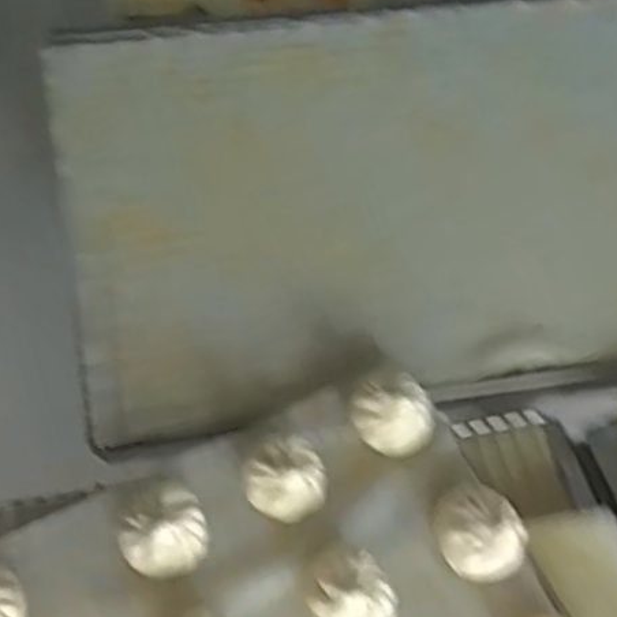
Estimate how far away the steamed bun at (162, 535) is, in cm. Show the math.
Edge pixels: (163, 479), (163, 579)
True span ≈ 6.3 cm
Apparent span = 579 - 479 = 100 px
Focal length ≈ 890 px
Depth = focal length * true span / apparent span = 890 * 6.3 / 100 = 56.1 cm
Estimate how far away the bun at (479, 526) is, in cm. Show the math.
Edge pixels: (479, 482), (479, 583)
True span ≈ 6.5 cm
Apparent span = 583 - 482 = 101 px
Depth = focal length * true span / apparent span = 890 * 6.5 / 101 = 57.3 cm
